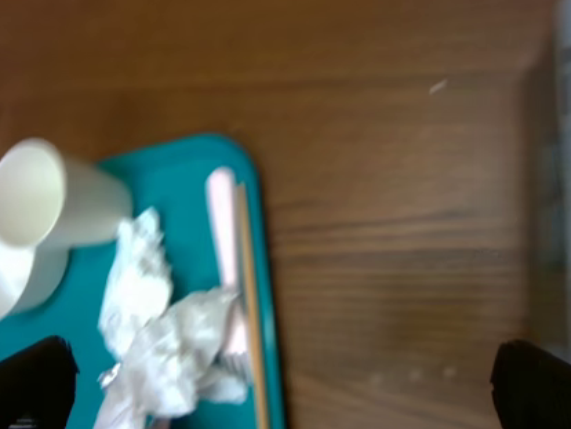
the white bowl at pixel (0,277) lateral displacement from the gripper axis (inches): left: 10.4
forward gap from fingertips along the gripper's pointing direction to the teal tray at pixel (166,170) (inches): 10.8
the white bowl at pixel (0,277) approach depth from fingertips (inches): 10.7
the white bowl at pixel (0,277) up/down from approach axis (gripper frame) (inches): down: 6.6
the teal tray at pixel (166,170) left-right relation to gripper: left
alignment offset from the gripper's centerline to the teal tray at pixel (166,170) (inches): left: 3.9, then down: 2.4
